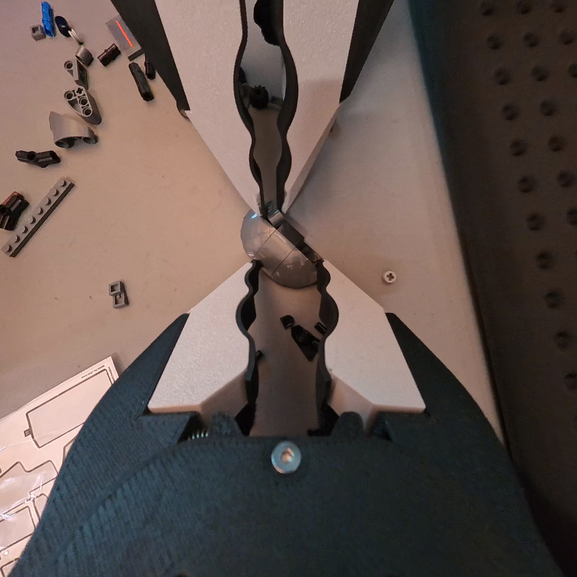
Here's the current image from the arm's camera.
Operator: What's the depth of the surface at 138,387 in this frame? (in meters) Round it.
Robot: 0.07 m.
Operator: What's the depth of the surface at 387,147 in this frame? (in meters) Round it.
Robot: 0.16 m.
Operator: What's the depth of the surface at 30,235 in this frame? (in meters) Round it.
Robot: 0.16 m.
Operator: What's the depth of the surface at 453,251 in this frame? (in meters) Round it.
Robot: 0.16 m.
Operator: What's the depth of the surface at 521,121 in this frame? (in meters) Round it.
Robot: 0.14 m.
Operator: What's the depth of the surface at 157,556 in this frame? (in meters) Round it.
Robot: 0.04 m.
